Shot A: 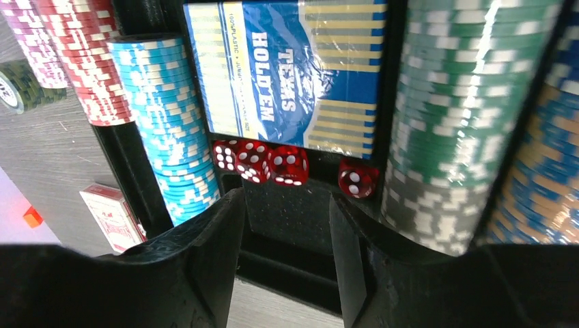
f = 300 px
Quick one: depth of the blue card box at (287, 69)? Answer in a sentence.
It's about 12.8 centimetres away.
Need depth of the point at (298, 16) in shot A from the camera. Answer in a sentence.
The camera is 11.5 centimetres from the point at (298, 16) in shot A.
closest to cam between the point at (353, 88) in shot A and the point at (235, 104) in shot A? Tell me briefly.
Closer: the point at (353, 88) in shot A
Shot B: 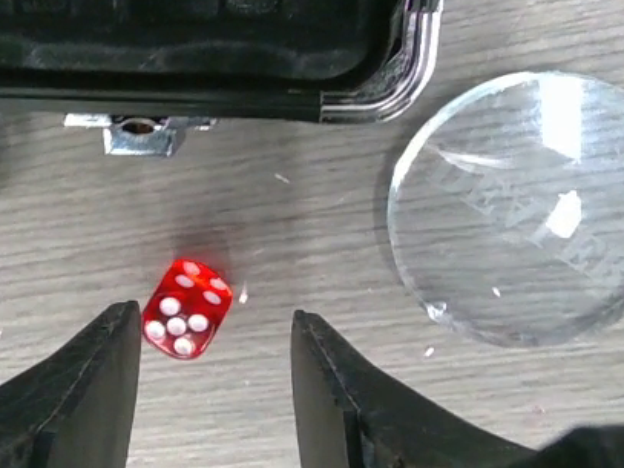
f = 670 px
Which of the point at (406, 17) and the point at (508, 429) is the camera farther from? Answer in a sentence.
The point at (508, 429) is further away.
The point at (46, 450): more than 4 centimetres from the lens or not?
Yep.
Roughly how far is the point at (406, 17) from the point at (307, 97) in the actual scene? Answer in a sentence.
The distance is about 2.0 centimetres.
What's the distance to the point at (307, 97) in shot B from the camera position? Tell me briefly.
11.5 centimetres, roughly.
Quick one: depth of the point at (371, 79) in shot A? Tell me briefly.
Roughly 11.5 centimetres.
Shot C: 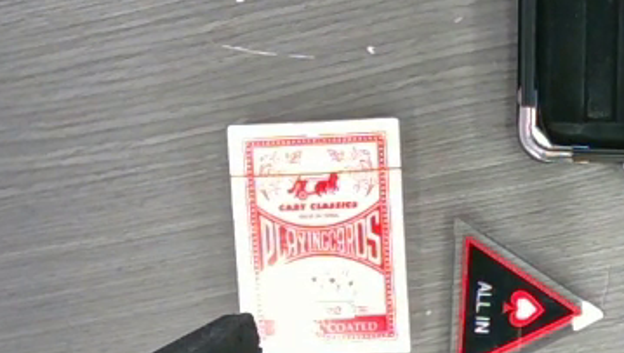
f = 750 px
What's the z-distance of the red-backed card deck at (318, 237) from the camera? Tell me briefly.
Roughly 29.3 centimetres.
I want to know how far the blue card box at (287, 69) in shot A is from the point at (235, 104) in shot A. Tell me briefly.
Looks like 3.6 centimetres.
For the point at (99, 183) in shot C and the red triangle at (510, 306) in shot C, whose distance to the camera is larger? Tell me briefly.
the point at (99, 183) in shot C
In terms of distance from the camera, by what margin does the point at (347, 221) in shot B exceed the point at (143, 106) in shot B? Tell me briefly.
Around 4.7 centimetres, I think.
